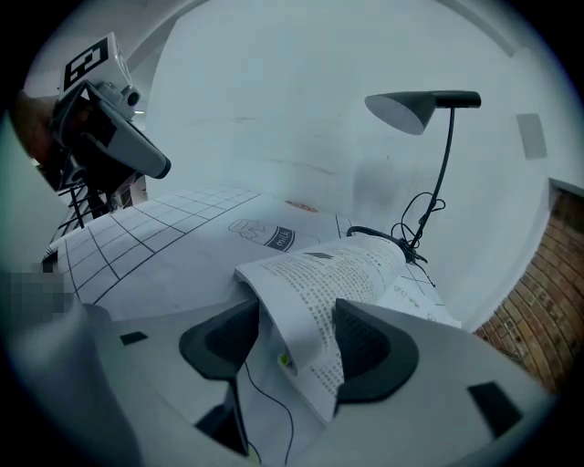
Input: Quick one: depth of point (x=212, y=288)?
Output: 15.2 centimetres
Input: point (x=360, y=285) vs point (x=257, y=217), which is further away
Output: Point (x=257, y=217)
Input: Could you estimate how far point (x=410, y=193) is from the camera?
Output: 40.8 centimetres
Input: Estimate the real-world distance between point (x=410, y=193) and point (x=257, y=217).
Output: 53.4 centimetres
Input: how far away is point (x=370, y=166) from the camera in this shot
Output: 41.7 centimetres
Input: what is distance between point (x=212, y=288) and point (x=260, y=231)
Output: 16.3 centimetres
